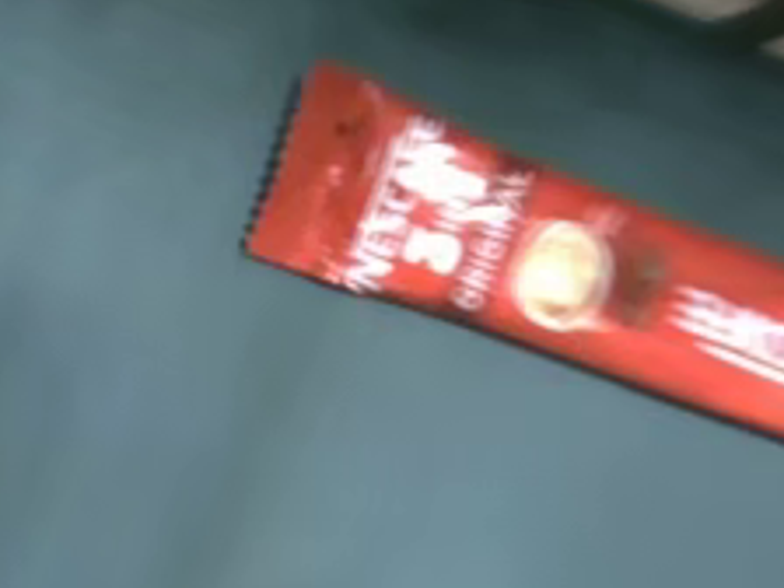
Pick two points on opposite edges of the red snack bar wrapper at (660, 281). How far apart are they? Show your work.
True size ≈ 2.9 cm
Opposite edges: (624, 381), (680, 226)
Size in the image = sqrt((680 - 624)^2 + (381 - 226)^2) = 165 px
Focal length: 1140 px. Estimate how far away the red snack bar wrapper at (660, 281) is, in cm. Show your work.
Depth = focal length * true size / size in the image = 1140 * 2.9 / 165 = 20.0 cm
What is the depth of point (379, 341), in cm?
20.2
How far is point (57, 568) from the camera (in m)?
0.198
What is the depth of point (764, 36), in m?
0.188
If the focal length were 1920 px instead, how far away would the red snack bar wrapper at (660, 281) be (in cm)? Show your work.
Depth = focal length * true size / size in the image = 1920 * 2.9 / 165 = 33.7 cm
